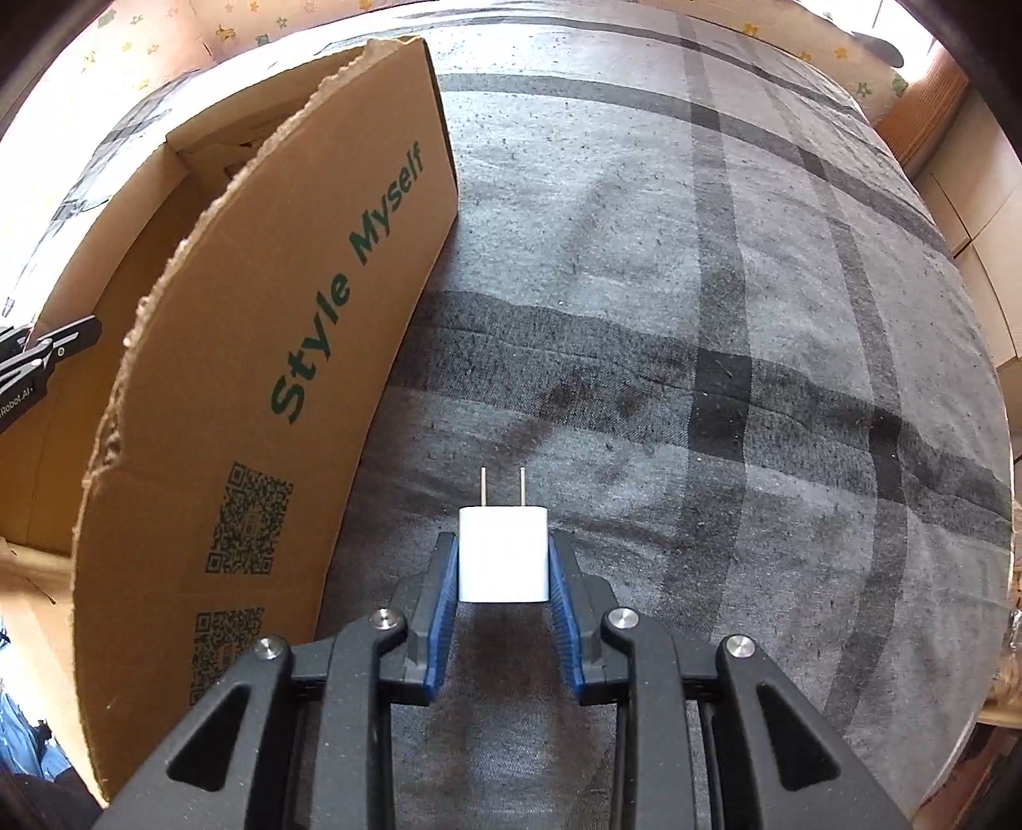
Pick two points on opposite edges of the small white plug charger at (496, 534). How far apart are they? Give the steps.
Actual size ≈ 2.6 cm
Edges: (458, 534), (547, 534)
Apparent size = 547 - 458 = 89 px
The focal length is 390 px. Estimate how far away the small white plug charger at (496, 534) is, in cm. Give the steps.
Depth = focal length · actual size / apparent size = 390 · 2.6 / 89 = 11.4 cm
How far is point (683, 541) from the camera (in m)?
0.141
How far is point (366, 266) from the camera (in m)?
0.127
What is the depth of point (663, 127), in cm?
21.9
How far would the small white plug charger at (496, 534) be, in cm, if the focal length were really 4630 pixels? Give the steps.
Depth = focal length · actual size / apparent size = 4630 · 2.6 / 89 = 135.3 cm
